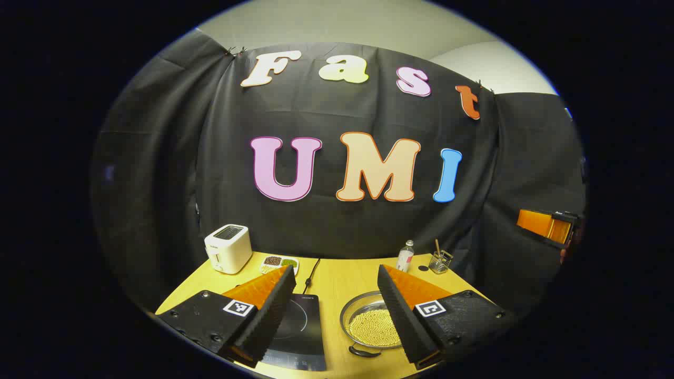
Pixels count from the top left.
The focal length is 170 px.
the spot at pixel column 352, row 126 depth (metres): 0.64
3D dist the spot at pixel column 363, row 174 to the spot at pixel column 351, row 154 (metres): 0.10
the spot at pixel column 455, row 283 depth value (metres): 0.51
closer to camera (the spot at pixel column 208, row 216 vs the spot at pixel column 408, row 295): spot at pixel column 408, row 295
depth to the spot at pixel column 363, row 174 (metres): 0.66
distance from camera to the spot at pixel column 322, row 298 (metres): 0.47
